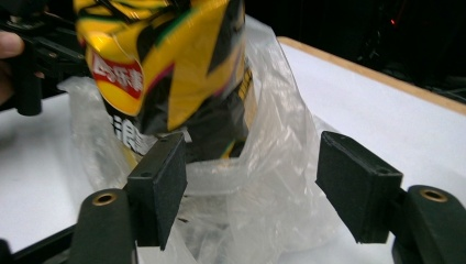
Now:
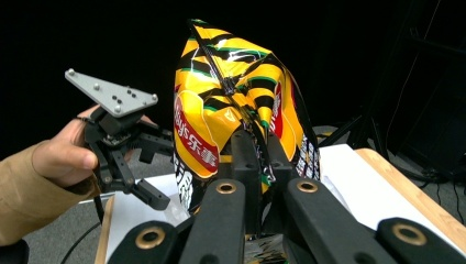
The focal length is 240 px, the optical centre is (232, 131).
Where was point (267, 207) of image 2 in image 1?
moved
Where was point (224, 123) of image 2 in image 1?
moved
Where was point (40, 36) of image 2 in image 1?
out of view
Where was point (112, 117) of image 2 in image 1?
out of view
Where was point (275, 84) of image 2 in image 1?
moved
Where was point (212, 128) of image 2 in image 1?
moved
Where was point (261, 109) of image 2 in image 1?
moved
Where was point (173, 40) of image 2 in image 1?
out of view
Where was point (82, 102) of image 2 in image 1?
out of view
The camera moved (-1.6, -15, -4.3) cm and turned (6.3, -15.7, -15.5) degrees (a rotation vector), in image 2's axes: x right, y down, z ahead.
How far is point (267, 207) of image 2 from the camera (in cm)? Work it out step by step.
Match in image 1: it moved, so can't triangulate
Estimated depth: about 8.2 cm
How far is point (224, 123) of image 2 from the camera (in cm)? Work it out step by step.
Match in image 1: it moved, so can't triangulate
Estimated depth: about 11.6 cm
